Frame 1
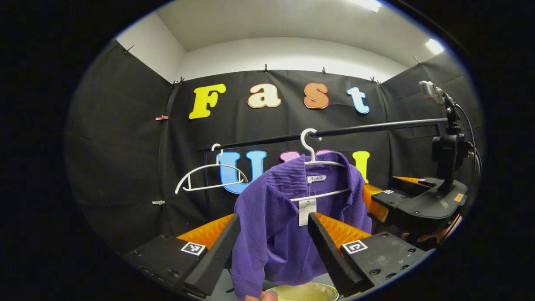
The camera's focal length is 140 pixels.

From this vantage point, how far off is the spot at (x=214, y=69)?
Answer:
Somewhere near 1282 millimeters.
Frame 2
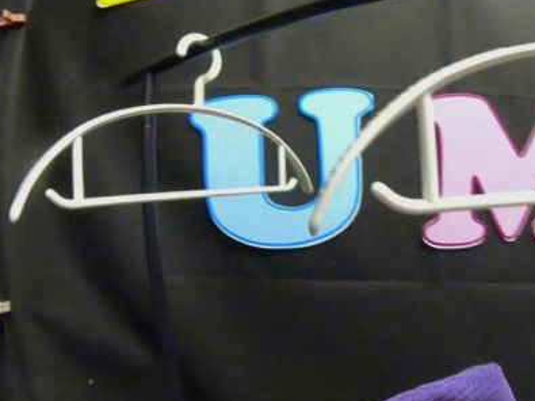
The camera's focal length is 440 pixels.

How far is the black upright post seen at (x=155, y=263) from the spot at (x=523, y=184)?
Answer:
597 millimeters
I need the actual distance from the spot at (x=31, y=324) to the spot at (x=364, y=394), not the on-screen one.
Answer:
I get 726 millimeters.
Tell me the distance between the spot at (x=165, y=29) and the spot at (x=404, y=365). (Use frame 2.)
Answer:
About 845 millimeters apart.
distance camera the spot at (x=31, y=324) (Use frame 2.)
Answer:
Its depth is about 830 millimeters.
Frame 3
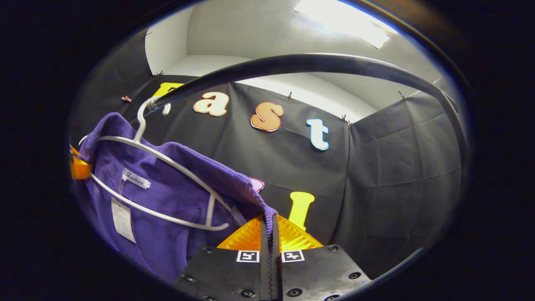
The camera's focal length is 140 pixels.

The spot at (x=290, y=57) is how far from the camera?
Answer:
64 millimeters, roughly.
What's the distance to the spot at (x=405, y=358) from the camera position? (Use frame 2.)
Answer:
I'd estimate 675 millimeters.
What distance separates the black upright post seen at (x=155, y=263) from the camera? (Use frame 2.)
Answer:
It's about 506 millimeters away.
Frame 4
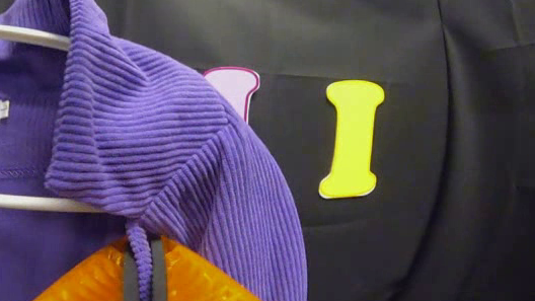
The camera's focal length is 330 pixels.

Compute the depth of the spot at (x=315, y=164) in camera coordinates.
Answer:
699 millimeters from the camera.
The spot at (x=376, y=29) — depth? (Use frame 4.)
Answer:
743 millimeters or so.
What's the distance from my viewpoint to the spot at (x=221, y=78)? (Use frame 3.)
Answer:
About 83 millimeters from the camera.
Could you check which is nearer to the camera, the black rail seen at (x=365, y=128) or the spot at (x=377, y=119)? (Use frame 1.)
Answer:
Should be the black rail seen at (x=365, y=128).
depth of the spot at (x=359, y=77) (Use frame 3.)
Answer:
About 1383 millimeters from the camera.
